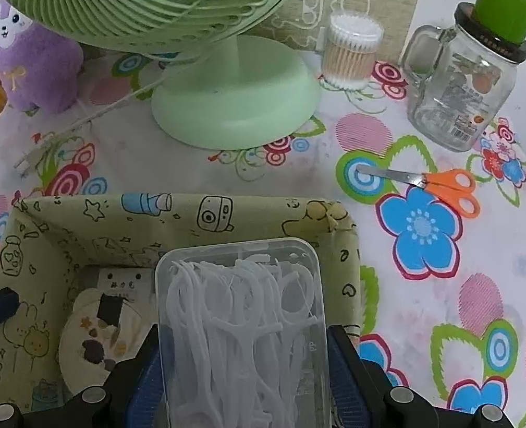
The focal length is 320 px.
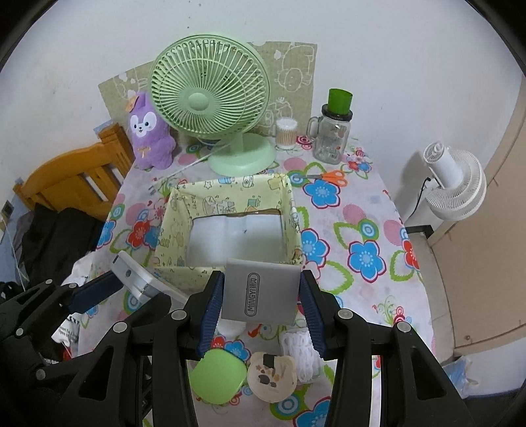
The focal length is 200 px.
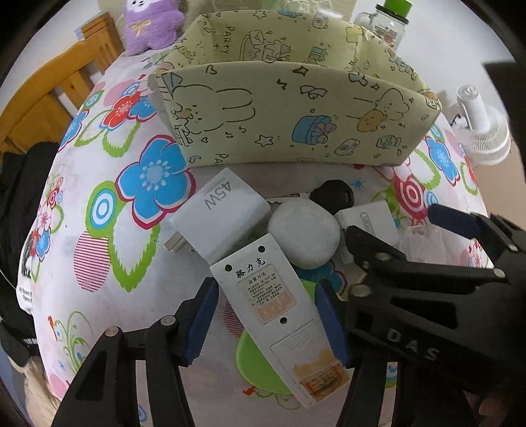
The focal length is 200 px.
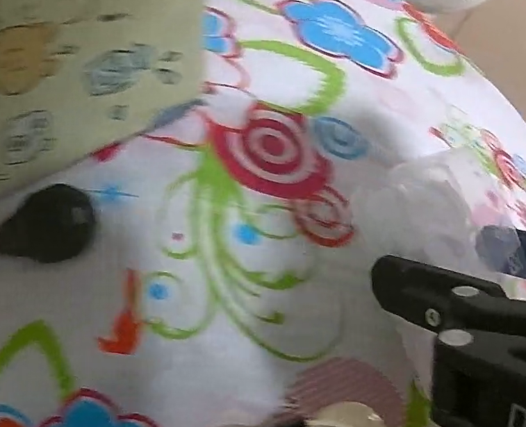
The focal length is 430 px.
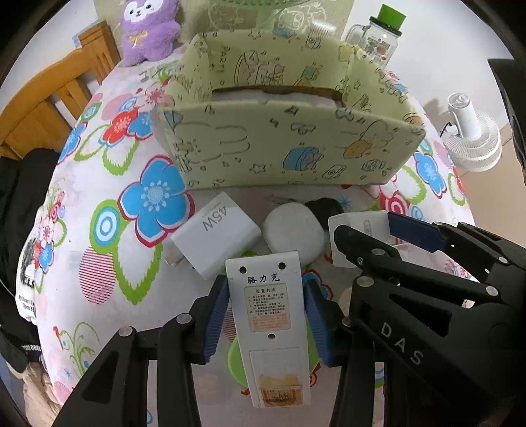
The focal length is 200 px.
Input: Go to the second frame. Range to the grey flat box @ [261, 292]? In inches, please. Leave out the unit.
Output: 4.5
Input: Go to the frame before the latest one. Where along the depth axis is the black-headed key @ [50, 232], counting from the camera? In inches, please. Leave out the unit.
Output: 5.5
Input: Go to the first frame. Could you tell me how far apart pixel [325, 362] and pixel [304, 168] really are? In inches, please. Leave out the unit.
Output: 7.6
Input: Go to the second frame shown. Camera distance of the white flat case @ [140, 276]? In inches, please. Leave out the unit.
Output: 4.5
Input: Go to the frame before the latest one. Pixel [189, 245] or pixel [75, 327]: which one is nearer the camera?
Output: pixel [75, 327]
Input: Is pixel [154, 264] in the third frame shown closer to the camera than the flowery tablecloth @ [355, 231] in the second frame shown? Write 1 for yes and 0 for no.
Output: 1
